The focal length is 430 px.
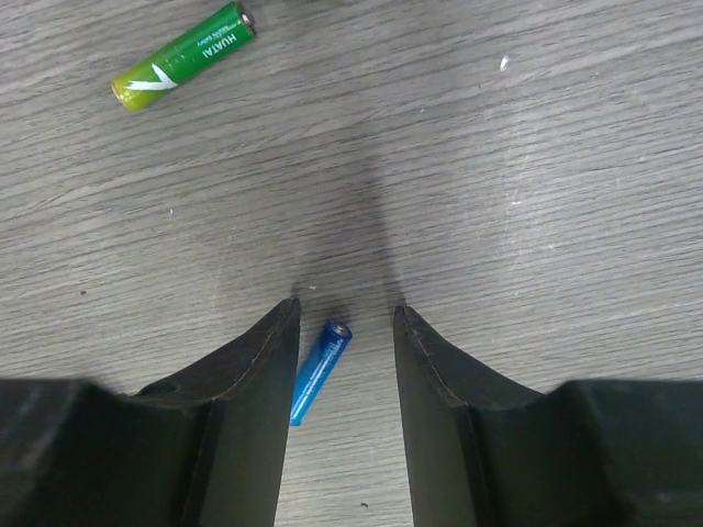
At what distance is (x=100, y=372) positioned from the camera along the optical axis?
6.43 inches

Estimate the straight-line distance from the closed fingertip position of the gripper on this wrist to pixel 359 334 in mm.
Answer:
10

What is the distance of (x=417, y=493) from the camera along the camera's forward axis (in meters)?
0.095

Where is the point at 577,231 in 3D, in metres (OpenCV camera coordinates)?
(0.072, -0.010, 0.138)

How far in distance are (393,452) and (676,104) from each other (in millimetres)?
152

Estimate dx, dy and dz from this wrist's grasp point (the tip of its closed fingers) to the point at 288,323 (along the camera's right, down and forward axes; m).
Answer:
(-0.016, 0.000, -0.024)

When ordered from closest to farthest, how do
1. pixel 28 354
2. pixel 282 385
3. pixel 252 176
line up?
pixel 282 385 < pixel 252 176 < pixel 28 354

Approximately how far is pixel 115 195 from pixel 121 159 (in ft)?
0.040

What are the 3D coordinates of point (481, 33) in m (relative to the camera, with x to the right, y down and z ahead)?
(0.036, -0.065, 0.120)

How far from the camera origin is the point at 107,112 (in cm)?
13.1

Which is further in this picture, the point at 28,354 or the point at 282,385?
the point at 28,354

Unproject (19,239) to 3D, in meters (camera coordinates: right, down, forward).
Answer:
(-0.115, -0.008, 0.147)

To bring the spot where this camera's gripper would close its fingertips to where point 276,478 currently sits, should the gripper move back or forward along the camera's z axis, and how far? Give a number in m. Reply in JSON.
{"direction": "back", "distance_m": 0.039}

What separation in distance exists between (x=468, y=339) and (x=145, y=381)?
0.122 meters

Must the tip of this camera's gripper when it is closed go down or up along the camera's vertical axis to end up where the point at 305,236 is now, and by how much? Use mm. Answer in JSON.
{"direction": "up", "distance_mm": 27}

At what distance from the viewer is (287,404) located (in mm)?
125

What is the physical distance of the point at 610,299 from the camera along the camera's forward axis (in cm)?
14.5

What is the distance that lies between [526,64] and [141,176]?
0.123 metres

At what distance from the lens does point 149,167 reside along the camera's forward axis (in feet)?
0.448

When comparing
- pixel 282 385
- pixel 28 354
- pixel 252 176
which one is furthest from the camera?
pixel 28 354

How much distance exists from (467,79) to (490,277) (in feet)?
0.206

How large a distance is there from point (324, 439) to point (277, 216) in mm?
91

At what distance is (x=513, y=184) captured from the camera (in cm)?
13.4

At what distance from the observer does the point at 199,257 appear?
0.479 feet

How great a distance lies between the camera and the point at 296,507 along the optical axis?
18.2 cm

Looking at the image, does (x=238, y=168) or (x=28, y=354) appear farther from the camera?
(x=28, y=354)

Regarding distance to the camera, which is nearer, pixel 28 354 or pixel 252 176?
pixel 252 176
